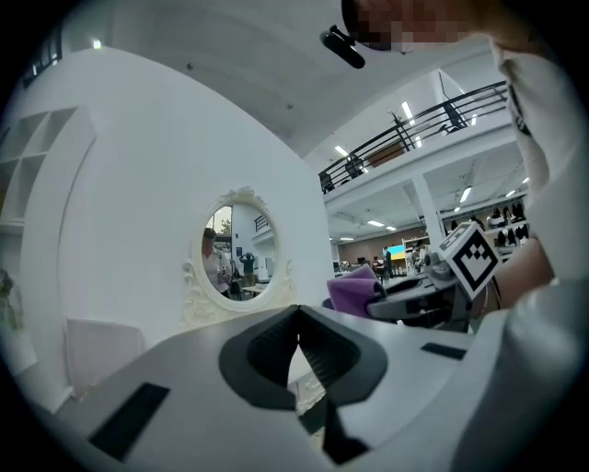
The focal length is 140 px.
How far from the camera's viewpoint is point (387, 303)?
0.155m

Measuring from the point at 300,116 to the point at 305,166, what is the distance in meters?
3.106

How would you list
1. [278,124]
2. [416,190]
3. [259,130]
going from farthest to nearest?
[278,124]
[416,190]
[259,130]

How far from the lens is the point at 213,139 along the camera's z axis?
0.722 meters

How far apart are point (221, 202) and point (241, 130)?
0.658 meters

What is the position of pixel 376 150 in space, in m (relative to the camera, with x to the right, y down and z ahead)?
(1.890, -1.969, 2.615)

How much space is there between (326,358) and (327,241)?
1.167 metres

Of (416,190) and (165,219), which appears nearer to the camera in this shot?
(165,219)

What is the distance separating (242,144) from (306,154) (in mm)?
3950

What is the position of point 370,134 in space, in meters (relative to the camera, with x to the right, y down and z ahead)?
(2.252, -3.036, 3.264)

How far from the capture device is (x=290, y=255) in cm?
90.5

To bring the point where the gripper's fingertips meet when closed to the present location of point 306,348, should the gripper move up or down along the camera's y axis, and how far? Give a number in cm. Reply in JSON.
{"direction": "down", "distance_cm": 3.3}

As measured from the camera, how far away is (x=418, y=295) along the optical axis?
0.136m

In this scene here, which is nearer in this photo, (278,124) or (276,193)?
(276,193)

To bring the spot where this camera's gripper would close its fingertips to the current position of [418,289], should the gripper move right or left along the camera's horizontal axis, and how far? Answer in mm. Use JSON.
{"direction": "right", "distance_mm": 167}

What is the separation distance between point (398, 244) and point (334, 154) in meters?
4.822

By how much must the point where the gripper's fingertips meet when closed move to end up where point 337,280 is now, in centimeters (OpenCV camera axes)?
(5.8, 1.5, 9.4)

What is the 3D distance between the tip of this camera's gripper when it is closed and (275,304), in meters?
0.748

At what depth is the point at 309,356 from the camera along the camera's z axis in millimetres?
86

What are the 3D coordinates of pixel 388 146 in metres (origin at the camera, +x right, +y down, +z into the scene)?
(1.956, -1.875, 2.251)

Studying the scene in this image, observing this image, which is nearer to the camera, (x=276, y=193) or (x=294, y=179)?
(x=276, y=193)

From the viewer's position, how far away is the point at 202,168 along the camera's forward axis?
25.96 inches

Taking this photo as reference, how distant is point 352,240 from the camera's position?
20.426 feet

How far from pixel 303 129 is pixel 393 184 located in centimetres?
292.5

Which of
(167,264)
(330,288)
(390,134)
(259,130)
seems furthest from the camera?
(390,134)

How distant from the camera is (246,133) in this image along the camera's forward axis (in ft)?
2.956

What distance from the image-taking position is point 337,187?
9.888 feet
